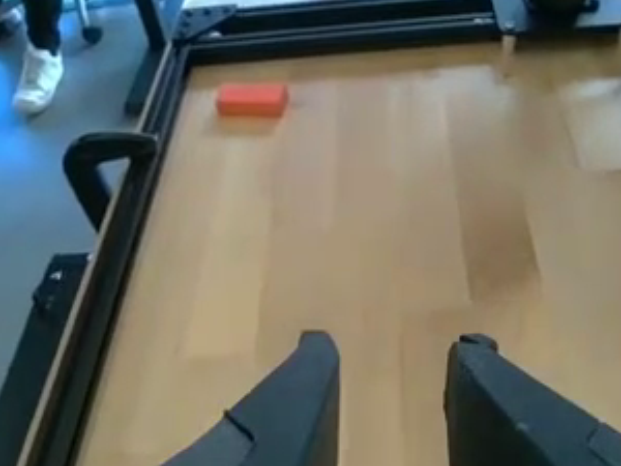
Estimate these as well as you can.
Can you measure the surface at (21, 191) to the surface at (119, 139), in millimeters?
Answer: 1550 millimeters
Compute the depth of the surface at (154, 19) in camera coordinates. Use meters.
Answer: 2.346 meters
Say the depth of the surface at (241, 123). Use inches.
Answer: 24.2 inches
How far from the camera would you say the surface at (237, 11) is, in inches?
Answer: 27.9 inches
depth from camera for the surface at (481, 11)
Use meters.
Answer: 0.683 meters
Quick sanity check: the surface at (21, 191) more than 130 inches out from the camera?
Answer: no
